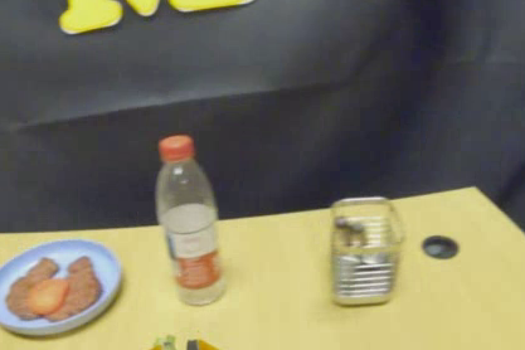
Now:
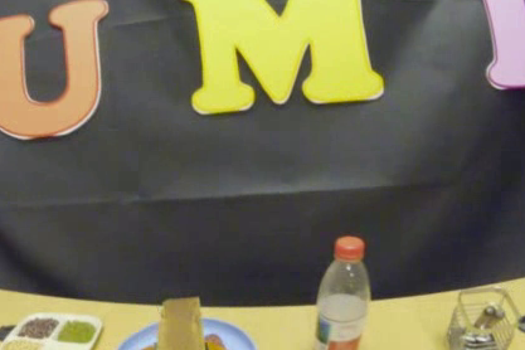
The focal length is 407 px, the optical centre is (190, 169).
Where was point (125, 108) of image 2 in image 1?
[1, 39]
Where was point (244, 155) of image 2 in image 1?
[118, 71]
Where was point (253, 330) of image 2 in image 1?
[125, 252]
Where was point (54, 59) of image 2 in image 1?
out of view
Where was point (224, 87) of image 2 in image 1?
[90, 5]
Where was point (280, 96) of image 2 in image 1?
[146, 8]
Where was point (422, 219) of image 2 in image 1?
[313, 128]
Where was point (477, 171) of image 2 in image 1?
[373, 77]
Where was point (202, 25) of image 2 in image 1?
out of view
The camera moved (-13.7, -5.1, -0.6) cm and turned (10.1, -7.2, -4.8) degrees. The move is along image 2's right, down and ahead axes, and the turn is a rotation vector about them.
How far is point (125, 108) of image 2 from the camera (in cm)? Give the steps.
Same point in image 1: (1, 39)
Lens distortion: too large to triangulate
Depth ~ 78.7 cm
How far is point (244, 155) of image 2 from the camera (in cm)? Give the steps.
Same point in image 1: (118, 71)
Lens distortion: too large to triangulate
Depth ~ 75.8 cm
